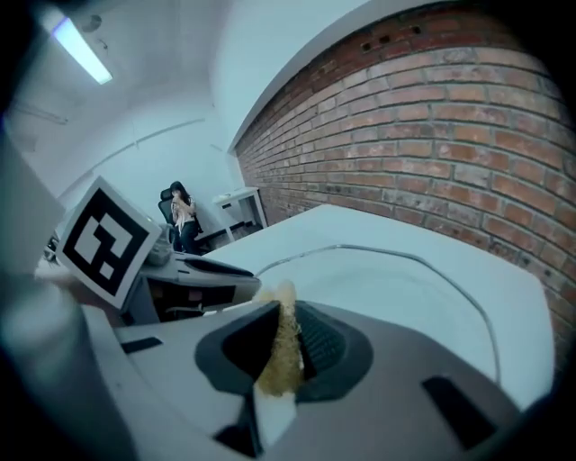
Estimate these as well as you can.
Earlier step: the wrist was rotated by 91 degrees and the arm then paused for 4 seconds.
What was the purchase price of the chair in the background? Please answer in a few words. The photo cannot show that.
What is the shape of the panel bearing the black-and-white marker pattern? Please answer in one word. Square
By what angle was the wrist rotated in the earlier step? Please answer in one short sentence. The wrist was rotated by 91 degrees.
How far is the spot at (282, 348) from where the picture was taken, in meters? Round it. Looking through the camera, the spot at (282, 348) is about 0.1 m away.
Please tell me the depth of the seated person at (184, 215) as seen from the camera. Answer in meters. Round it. The distance between the lens and the seated person at (184, 215) is 1.6 m.
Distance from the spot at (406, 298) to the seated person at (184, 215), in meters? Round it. distance from the seated person at (184, 215) to the spot at (406, 298) is roughly 2.2 m
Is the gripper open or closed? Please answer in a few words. Closed on an object.
